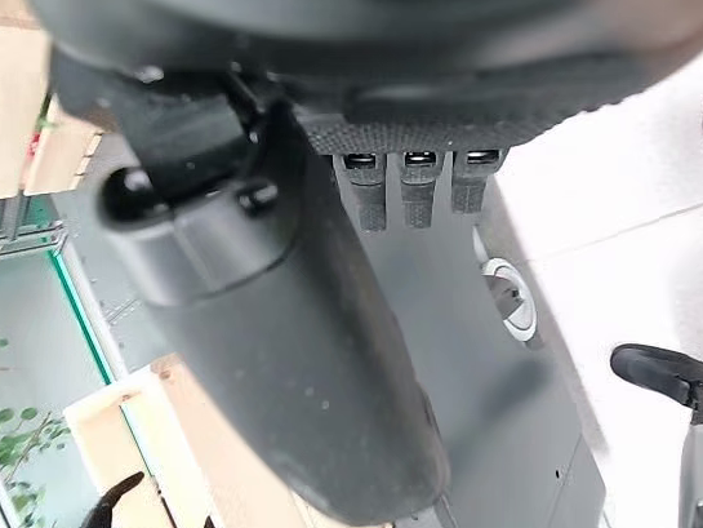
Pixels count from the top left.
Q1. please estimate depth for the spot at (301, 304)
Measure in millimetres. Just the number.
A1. 62

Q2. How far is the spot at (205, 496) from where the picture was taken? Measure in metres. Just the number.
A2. 0.307

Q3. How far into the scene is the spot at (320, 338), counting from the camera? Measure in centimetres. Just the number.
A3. 6.6

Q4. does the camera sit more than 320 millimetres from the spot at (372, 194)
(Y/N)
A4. N

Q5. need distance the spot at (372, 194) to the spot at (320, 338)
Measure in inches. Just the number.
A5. 4.1

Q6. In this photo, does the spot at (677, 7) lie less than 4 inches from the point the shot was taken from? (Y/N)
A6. Y

